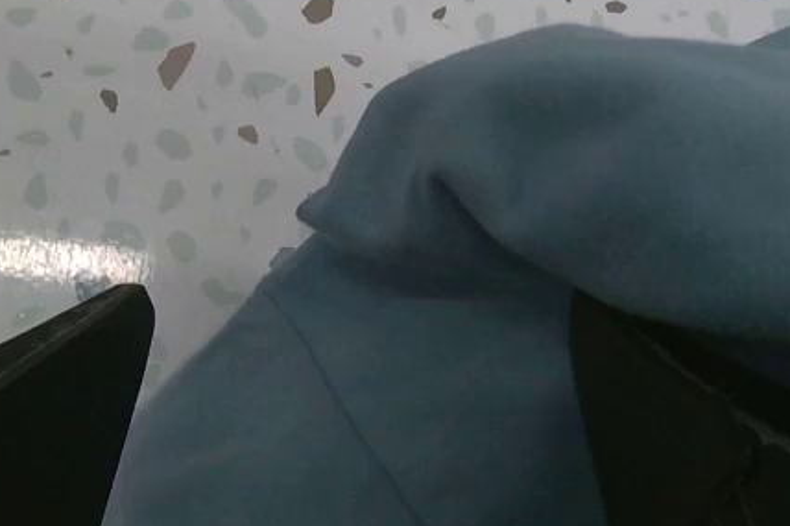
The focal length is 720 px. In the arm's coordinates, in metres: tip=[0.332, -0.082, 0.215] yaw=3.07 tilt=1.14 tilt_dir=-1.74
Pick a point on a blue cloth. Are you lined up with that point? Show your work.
Blue cloth: pixel (453, 233)
Spot straight below the gripper: (282, 356)
Offset right in the image ≈ 0.016 m
Offset up in the image ≈ 0.012 m
Image right, in the arm's axes = (cos(yaw), sin(yaw)) = (cos(3.07), sin(3.07)) = (-0.997, 0.072)
Image up, in the arm's axes = (-sin(yaw), cos(yaw)) = (-0.072, -0.997)
Move = offset right · image right + offset up · image up = 0.016 · (-0.997, 0.072) + 0.012 · (-0.072, -0.997) = (-0.017, -0.011) m
Target = tip + move = (0.332, -0.082) + (-0.017, -0.011) = (0.315, -0.093) m
Distance to move = √((-0.017)² + (-0.011)²) = 0.02025 m
Lined up (within 0.02 m)? 0.02025 ≥ 0.02, so no
